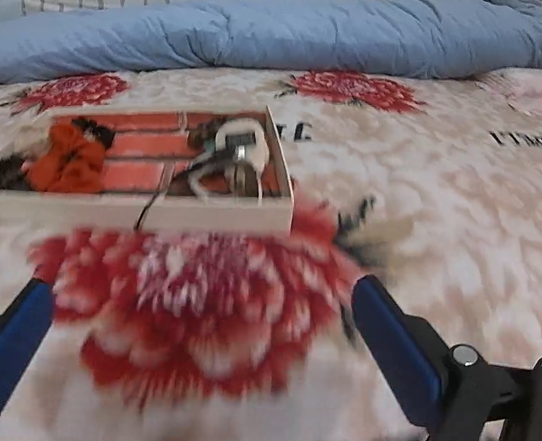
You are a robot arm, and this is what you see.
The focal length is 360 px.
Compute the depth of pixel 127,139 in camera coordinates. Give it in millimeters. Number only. 448
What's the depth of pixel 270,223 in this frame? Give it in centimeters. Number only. 31.1
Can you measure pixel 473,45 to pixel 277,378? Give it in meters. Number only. 0.880
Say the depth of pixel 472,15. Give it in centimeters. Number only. 72.8
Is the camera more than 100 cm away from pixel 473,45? no
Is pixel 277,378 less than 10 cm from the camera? no
